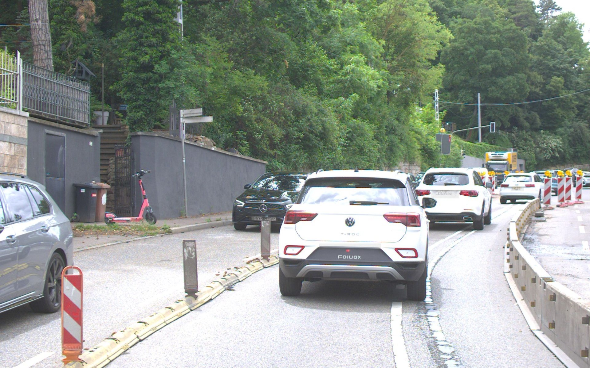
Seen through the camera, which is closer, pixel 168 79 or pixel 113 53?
pixel 168 79

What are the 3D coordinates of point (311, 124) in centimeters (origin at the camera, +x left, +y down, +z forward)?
(-69, -209, 3988)

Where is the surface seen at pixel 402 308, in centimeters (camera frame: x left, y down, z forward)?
(-127, 147, 1214)

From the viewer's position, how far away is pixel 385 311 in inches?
465

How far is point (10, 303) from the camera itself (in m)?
9.70

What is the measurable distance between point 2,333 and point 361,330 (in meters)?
3.43

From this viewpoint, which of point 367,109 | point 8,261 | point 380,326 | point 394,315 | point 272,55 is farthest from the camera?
point 367,109

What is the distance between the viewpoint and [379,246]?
1164cm

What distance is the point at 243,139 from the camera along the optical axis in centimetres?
3844

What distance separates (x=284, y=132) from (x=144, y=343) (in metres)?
29.6

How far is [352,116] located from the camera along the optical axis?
160ft

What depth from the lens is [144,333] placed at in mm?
9442

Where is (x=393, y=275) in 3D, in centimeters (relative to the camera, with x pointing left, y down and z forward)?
(-110, 104, 1154)

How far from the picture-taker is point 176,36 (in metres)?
28.7

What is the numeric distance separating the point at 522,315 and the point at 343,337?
8.86 ft

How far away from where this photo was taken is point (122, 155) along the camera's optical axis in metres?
30.8

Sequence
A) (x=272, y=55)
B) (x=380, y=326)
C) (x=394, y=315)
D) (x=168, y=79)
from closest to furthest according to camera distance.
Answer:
(x=380, y=326) < (x=394, y=315) < (x=168, y=79) < (x=272, y=55)

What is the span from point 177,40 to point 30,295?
63.6 ft

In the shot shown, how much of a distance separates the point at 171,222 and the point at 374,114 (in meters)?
32.4

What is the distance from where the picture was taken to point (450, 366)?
336 inches

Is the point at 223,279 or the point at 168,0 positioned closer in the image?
the point at 223,279

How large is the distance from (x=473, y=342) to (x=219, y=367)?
2.68m
